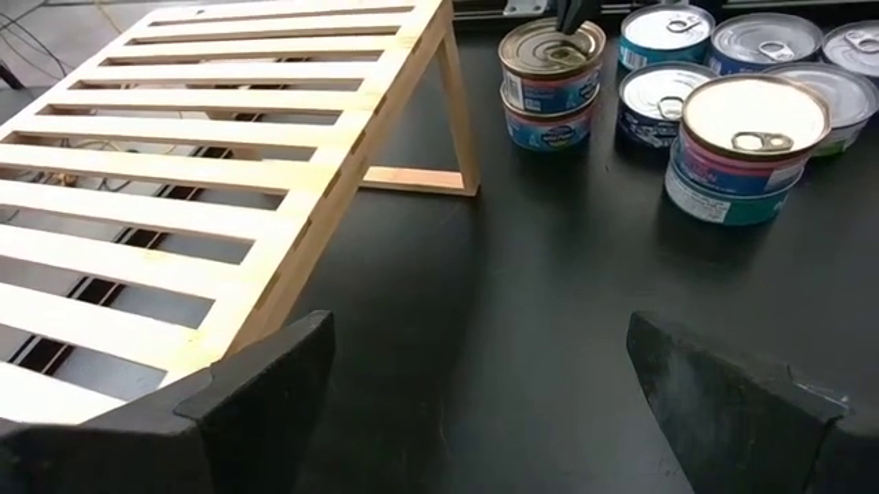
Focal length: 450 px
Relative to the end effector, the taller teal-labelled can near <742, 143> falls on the right.
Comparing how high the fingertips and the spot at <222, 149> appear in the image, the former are lower.
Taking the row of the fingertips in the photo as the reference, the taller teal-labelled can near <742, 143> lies above it.
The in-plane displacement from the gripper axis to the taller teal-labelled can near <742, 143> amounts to 7.1 in to the right and 0.9 in up.
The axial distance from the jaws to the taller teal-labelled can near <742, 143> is 7.7 in.
